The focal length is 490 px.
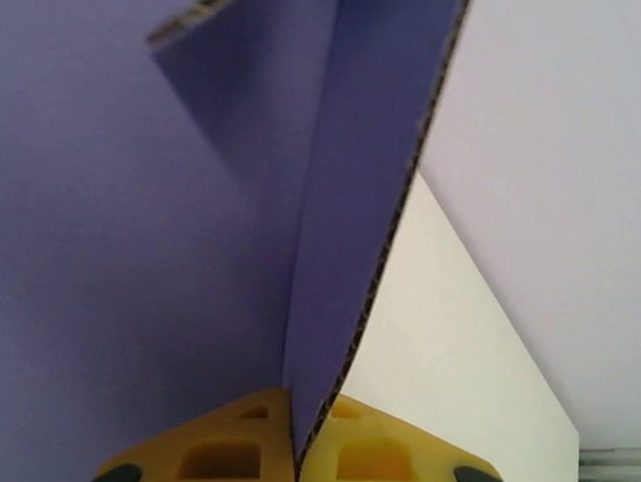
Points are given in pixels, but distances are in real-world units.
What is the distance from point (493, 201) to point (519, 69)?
12.9cm

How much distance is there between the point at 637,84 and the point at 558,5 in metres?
0.09

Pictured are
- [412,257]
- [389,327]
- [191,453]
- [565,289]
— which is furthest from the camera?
[565,289]

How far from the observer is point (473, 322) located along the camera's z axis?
47.7 centimetres

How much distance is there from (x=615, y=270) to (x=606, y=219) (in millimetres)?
58

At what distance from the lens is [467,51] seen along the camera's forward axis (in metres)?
0.41

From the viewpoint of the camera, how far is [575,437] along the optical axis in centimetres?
58.8

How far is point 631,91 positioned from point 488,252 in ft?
0.65

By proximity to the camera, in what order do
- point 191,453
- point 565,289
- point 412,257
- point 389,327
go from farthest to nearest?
1. point 565,289
2. point 412,257
3. point 389,327
4. point 191,453

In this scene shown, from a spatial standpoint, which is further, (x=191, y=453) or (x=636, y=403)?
(x=636, y=403)

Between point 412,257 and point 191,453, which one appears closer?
point 191,453

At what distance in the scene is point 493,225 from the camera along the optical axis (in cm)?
49.8

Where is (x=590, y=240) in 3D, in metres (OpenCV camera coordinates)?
(0.252, -0.001, 0.465)

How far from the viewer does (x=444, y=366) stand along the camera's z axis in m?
0.41

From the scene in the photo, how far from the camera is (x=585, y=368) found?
0.55 meters

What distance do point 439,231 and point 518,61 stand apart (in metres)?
0.17

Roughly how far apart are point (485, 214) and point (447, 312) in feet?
0.38

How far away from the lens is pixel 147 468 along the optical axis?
0.208 feet

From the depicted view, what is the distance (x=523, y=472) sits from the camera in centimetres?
45.8

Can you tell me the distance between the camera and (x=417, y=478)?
0.208 ft

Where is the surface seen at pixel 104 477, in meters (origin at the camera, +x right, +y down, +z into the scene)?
(-0.028, 0.031, 0.062)

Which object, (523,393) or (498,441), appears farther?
(523,393)

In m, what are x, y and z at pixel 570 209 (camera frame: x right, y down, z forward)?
(0.229, -0.029, 0.455)
